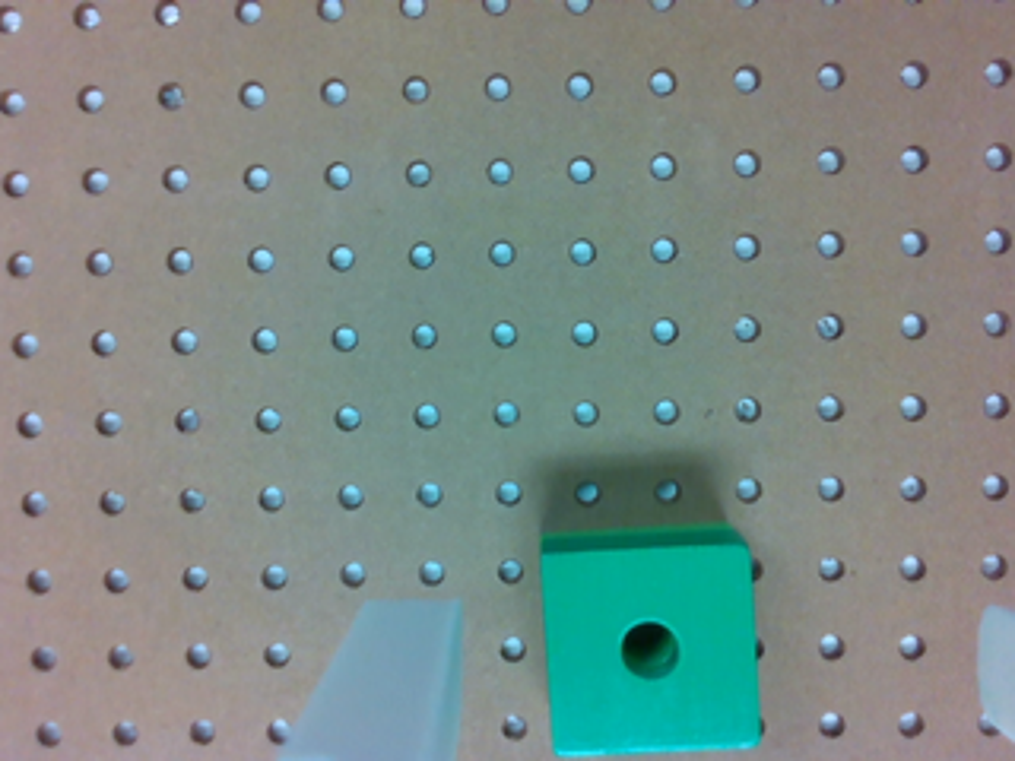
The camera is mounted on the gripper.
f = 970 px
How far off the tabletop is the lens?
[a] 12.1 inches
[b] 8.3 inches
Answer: [a]
